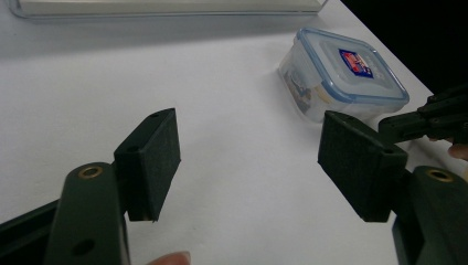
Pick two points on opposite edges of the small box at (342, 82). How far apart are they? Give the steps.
Physical size ≈ 13.7 cm
Edge pixels: (279, 65), (409, 101)
Size in pixels = √((409 − 279)² + (101 − 65)²) = 135 px
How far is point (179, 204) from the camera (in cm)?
14.6
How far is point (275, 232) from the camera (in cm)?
16.3
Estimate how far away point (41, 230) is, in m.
0.06
